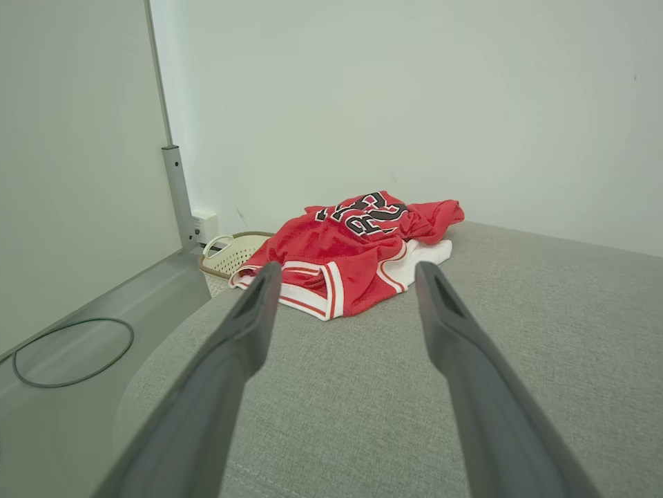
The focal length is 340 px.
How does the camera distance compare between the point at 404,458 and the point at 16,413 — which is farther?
the point at 16,413

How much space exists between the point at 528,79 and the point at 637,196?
274 mm

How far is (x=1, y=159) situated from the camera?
58.7 cm

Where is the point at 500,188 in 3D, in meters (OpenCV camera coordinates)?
(0.328, -0.118, 0.645)

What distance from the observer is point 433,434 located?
0.225 meters

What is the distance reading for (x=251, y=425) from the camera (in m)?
0.241

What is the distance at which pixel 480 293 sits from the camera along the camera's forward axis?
1.107ft

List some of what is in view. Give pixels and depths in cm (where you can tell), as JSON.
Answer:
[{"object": "dark cable", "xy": [57, 380]}, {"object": "basket", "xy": [231, 254], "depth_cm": 97.3}, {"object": "garment", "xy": [343, 256], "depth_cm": 36.3}]

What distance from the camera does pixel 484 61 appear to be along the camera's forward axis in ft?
1.909

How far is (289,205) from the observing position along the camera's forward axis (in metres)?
0.883

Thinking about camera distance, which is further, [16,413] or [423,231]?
[16,413]

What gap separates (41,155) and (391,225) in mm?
692

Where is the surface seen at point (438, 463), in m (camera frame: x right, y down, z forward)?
(0.067, 0.134, 0.211)

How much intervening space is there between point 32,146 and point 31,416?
1.653 ft

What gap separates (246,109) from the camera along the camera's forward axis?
0.835 meters

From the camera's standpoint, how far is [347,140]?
29.51 inches

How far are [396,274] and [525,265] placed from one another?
155 millimetres

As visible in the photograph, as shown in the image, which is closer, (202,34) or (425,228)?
(425,228)
